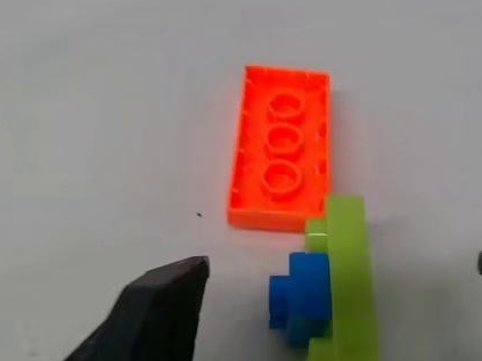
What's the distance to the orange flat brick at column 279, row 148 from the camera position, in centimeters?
Maybe 15.1 centimeters.
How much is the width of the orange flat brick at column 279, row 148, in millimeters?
Probably around 33 millimeters.
